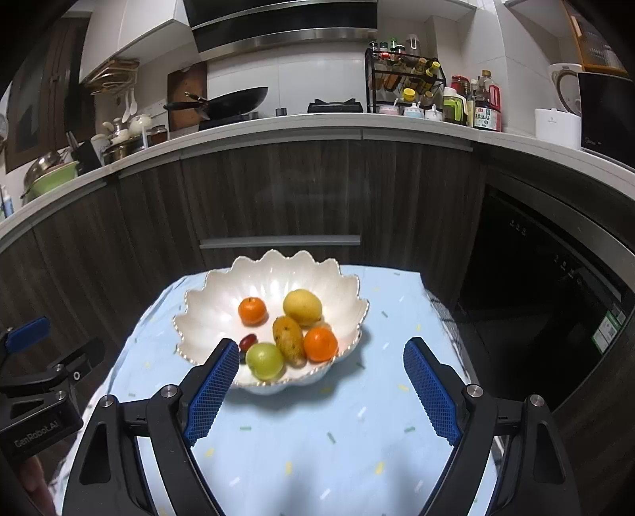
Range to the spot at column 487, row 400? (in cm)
6.2

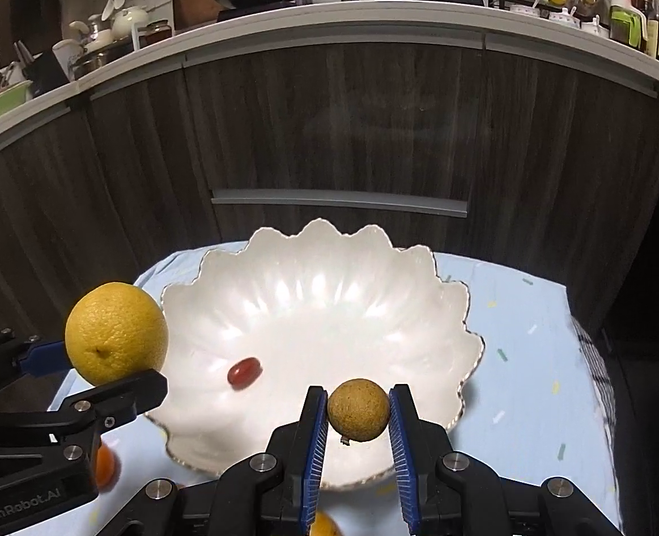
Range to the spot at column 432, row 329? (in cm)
29.3

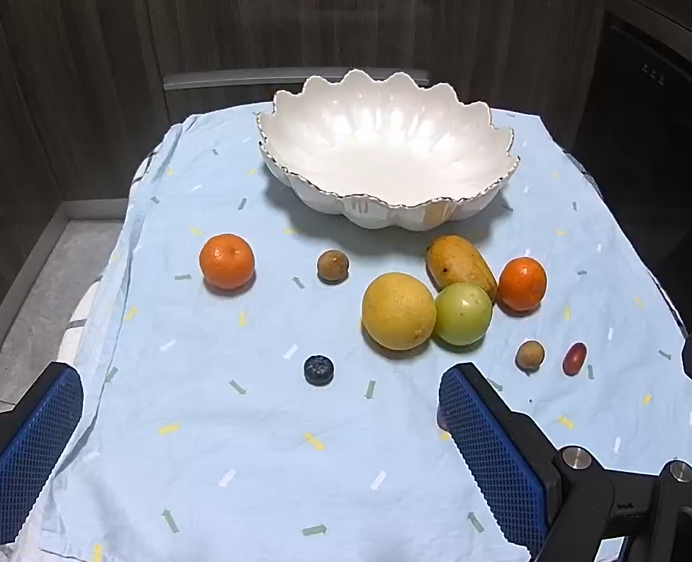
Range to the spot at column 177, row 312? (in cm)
33.8

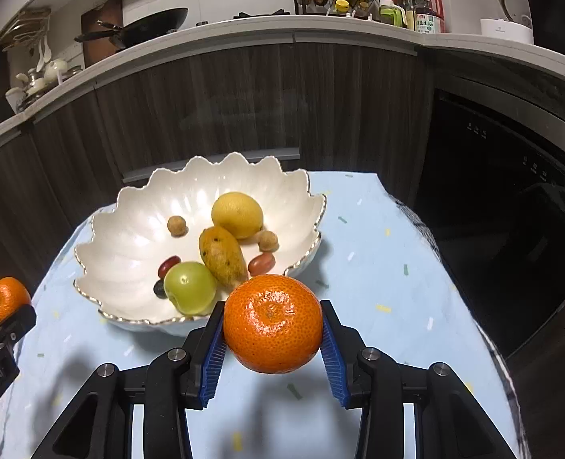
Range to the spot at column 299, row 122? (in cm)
64.0

